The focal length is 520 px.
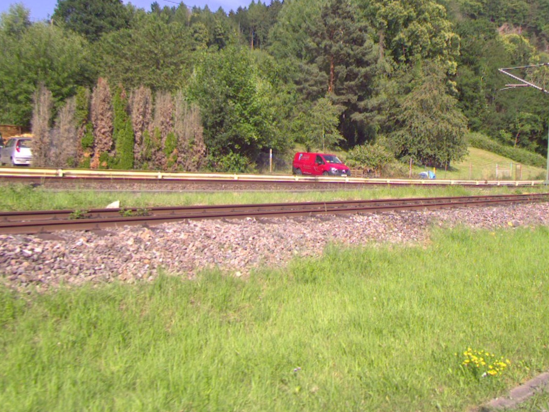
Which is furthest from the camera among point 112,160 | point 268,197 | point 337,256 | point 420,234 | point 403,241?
point 112,160

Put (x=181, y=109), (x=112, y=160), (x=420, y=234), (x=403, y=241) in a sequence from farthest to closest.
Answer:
1. (x=181, y=109)
2. (x=112, y=160)
3. (x=420, y=234)
4. (x=403, y=241)

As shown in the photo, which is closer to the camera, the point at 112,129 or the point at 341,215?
the point at 341,215

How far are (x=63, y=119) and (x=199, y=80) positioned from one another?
9.17 meters

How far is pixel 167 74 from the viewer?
137ft

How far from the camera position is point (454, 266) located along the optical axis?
25.9 feet

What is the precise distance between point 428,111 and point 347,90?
1122cm

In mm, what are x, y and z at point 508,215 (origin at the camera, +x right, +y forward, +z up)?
(5875, 13065, -232)

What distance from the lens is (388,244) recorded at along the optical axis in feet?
27.6

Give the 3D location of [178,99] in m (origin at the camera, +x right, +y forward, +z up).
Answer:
(-4.82, 26.26, 5.18)

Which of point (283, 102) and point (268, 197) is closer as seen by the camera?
point (268, 197)

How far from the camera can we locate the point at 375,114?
57.9 metres

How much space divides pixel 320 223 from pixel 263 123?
20877 millimetres

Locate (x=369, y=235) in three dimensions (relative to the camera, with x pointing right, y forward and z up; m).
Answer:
(1.57, 8.66, -0.46)

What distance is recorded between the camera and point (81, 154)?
2298 cm

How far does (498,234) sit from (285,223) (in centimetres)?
465

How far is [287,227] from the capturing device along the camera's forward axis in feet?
26.9

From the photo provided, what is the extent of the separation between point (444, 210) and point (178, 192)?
6.88 m

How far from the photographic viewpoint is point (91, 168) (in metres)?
23.2

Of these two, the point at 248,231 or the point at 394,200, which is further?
the point at 394,200

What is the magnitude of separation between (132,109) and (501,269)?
68.3 feet

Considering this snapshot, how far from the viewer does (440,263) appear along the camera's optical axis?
7.73 metres

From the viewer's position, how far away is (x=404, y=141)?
6064 centimetres
